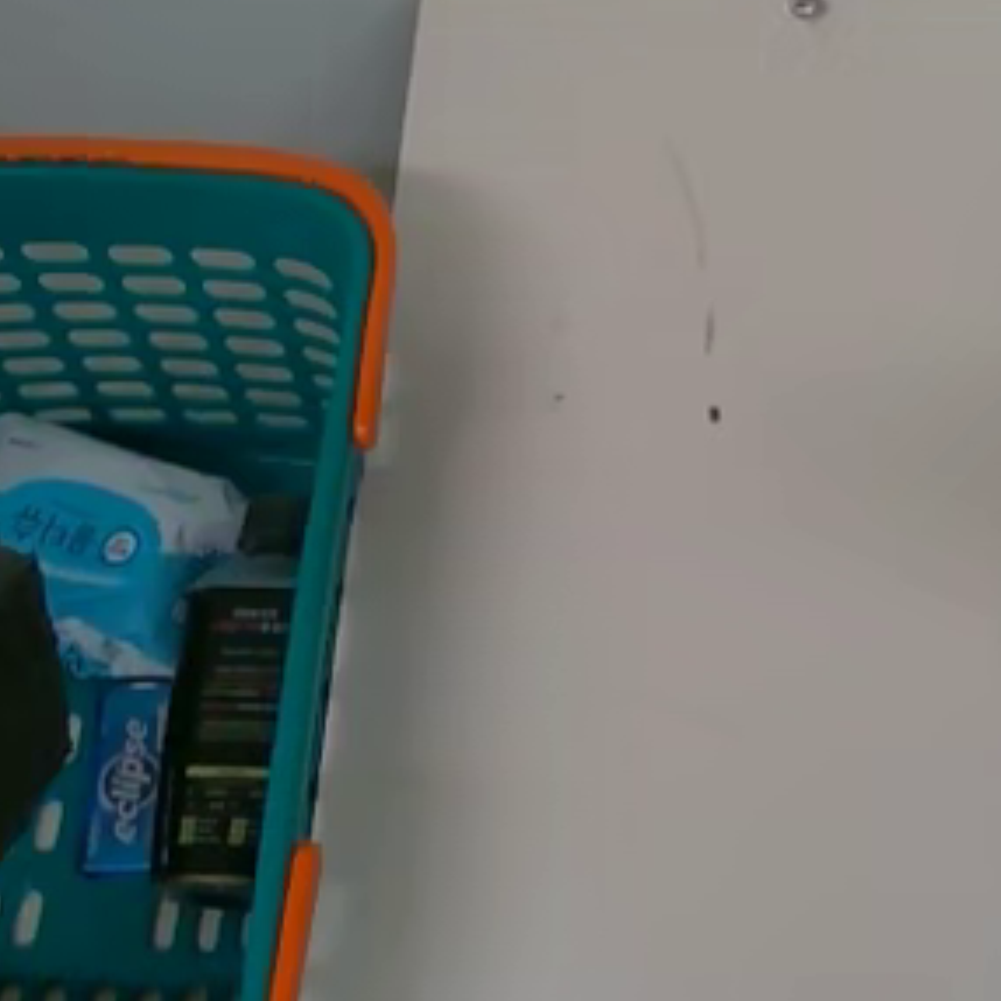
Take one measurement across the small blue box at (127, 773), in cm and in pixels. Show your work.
Real span ~ 7.5 cm
Edges: (115, 873), (138, 685)
Span in the image = sqrt((138 - 115)**2 + (873 - 685)**2) = 189 px
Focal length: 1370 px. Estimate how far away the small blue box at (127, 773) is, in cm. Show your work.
Depth = focal length * real span / span in the image = 1370 * 7.5 / 189 = 54.4 cm
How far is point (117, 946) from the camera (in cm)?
54.1
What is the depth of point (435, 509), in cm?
48.0
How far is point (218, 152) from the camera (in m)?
0.50
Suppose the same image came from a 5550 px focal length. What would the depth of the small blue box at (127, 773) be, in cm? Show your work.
Depth = focal length * real span / span in the image = 5550 * 7.5 / 189 = 220.2 cm
